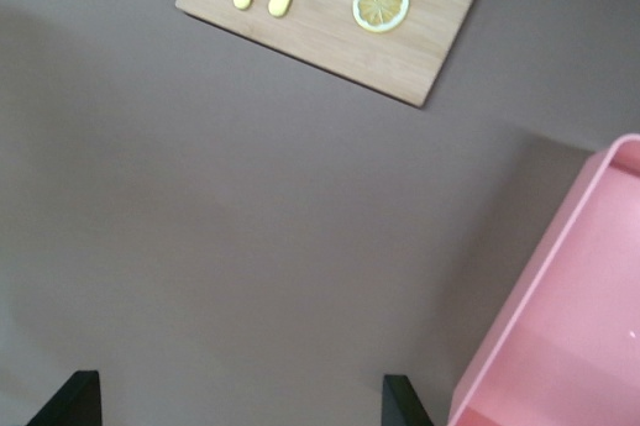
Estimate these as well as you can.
**Question:** Measure the sideways offset of the wooden cutting board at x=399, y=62 from the jaws. Answer in centimetres. A rough figure will do.
**Answer:** My estimate is 15 cm right.

**Question:** Where along the depth axis is the wooden cutting board, counting from the camera? Answer in centimetres. A rough figure will do.
**Answer:** Looks like 52 cm.

**Question:** In the wrist cam view, is the wooden cutting board up or down from where the gripper points, and by how much? Answer in centimetres. A rough figure will do.
**Answer:** You need 18 cm up.

